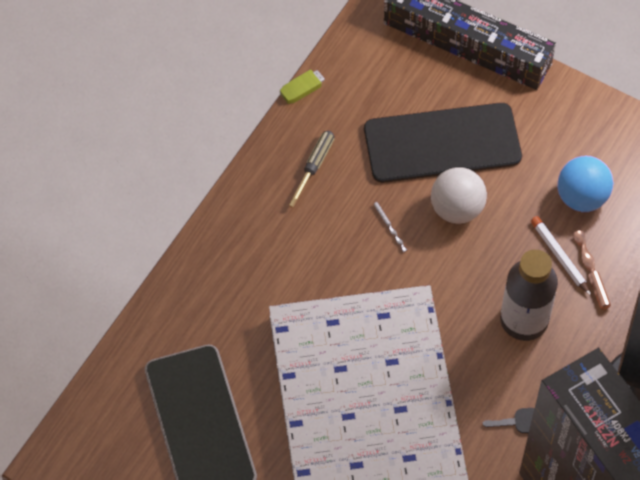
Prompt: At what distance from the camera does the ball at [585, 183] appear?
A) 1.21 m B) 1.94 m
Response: B

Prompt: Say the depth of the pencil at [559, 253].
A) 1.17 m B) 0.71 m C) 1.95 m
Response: C

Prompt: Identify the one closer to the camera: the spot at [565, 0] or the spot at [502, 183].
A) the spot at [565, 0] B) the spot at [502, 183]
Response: B

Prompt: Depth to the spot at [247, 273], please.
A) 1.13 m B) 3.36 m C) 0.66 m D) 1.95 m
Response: D

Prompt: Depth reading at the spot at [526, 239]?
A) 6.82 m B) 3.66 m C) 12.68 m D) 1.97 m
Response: D

